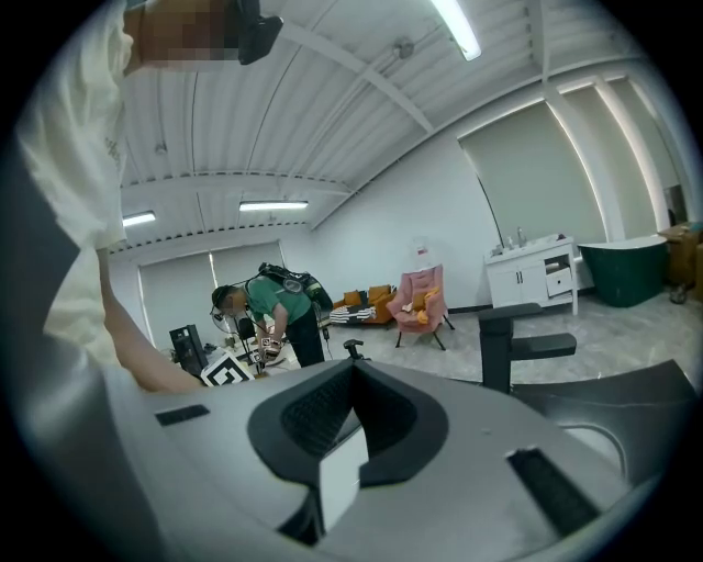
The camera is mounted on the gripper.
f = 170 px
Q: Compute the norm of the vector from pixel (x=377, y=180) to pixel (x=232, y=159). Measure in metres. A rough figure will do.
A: About 2.57 metres.
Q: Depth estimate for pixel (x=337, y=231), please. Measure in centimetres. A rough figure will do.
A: About 418 centimetres.
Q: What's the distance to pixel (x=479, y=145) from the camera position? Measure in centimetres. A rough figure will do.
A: About 167 centimetres.
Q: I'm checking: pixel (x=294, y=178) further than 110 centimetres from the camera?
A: Yes.
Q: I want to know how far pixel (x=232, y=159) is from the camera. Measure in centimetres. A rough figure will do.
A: About 165 centimetres.
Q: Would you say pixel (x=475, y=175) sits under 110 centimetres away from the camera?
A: No.
